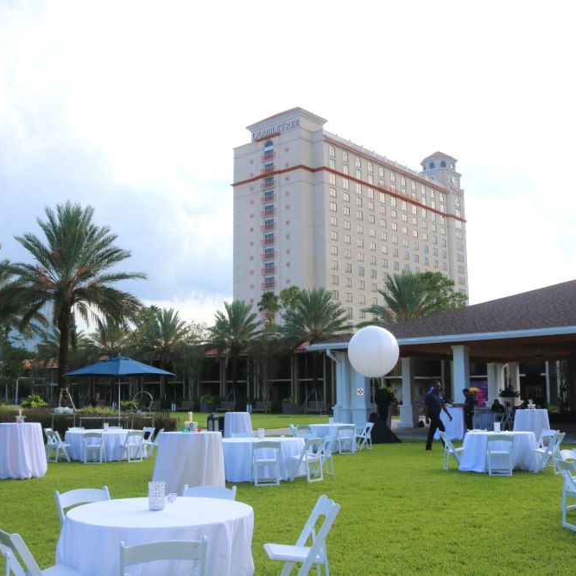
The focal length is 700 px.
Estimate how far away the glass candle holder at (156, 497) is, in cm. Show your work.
Opposite edges: (156, 480), (155, 511)
True span: about 22.5 cm
Span in pixels = sqrt((156 - 155)^2 + (511 - 480)^2) = 31 px
Depth = focal length * true span / span in pixels = 700 * 22.5 / 31 = 508.1 cm
